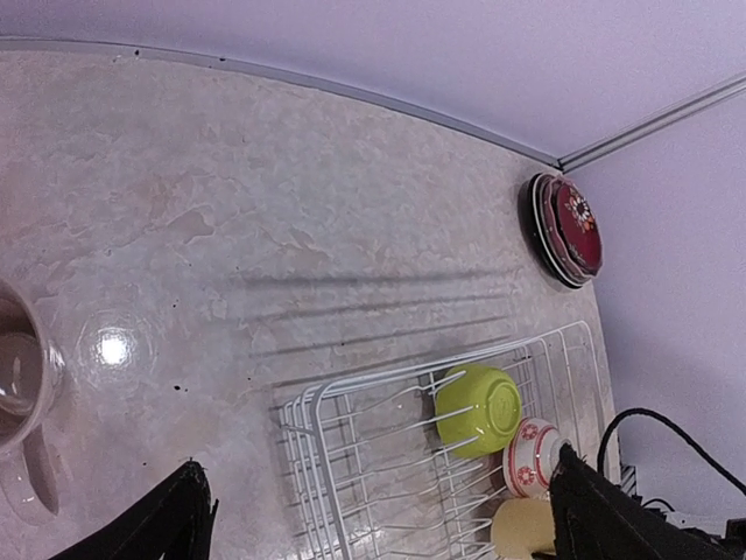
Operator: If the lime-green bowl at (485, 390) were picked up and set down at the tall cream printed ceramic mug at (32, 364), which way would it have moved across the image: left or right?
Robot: left
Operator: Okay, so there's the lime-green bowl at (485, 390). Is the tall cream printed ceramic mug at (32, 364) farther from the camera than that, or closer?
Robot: closer
